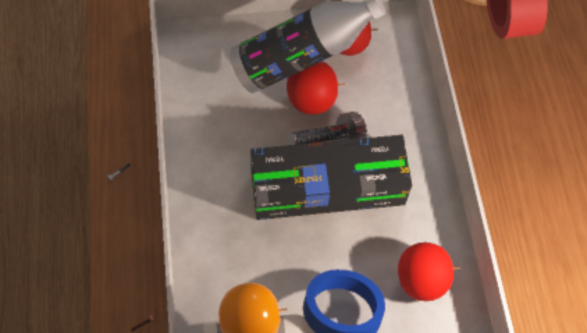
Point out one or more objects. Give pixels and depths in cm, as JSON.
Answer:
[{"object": "box", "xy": [330, 177], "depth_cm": 134.1}, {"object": "bolt", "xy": [342, 128], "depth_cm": 141.5}, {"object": "bottle", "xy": [302, 42], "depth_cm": 136.3}]

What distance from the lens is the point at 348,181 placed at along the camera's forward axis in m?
1.339

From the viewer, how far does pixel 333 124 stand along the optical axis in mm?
1465

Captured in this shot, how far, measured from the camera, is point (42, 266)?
203.0 centimetres

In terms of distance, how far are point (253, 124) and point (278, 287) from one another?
24.6 centimetres

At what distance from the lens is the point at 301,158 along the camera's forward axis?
4.429ft

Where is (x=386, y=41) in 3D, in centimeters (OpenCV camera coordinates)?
(13.6, -18.4, 153.9)

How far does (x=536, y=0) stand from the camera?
132.9 cm

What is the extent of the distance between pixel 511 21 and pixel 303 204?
35.4cm

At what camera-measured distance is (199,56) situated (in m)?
1.519

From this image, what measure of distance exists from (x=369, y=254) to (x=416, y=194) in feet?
0.364

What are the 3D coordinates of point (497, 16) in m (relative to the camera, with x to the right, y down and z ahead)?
(0.276, -0.203, 1.409)

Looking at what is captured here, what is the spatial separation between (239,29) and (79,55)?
83.2 cm

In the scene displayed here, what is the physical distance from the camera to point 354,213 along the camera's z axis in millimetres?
1396

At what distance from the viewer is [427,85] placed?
1.501 meters
